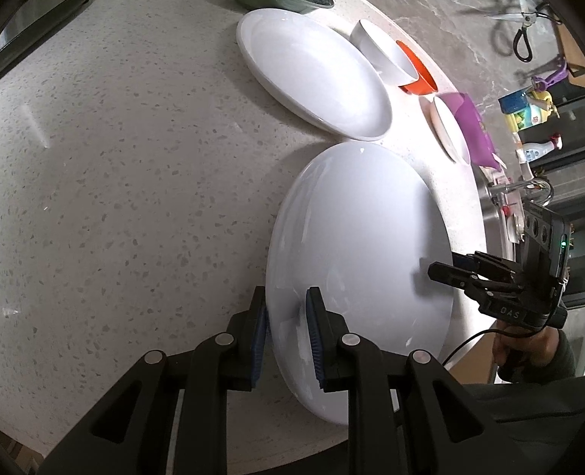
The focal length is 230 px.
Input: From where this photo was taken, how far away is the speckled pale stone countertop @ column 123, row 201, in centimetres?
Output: I'd estimate 10.0 centimetres.
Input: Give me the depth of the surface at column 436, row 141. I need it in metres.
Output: I'd estimate 0.335 metres.
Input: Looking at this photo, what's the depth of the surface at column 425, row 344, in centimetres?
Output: Its depth is about 18.5 centimetres.
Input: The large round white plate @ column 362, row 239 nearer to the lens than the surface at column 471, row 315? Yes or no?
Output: Yes
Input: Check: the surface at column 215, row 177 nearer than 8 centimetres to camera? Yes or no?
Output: No
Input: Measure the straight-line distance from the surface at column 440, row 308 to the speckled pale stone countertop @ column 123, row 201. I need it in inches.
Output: 11.1 inches
